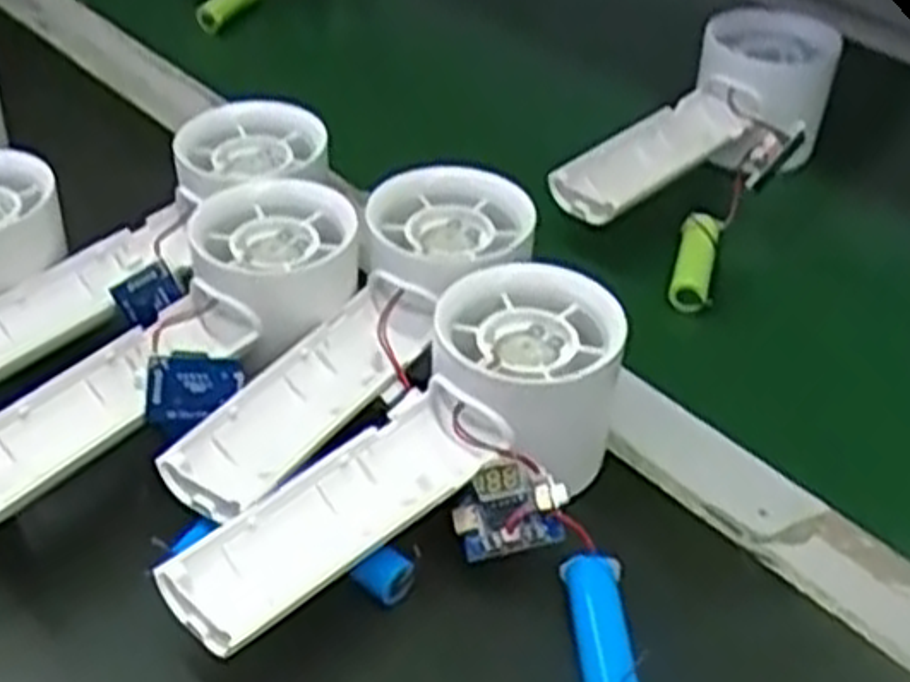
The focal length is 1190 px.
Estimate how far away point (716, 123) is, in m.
0.49
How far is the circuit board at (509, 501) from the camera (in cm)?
34.3
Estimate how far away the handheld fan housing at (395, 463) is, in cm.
35.7
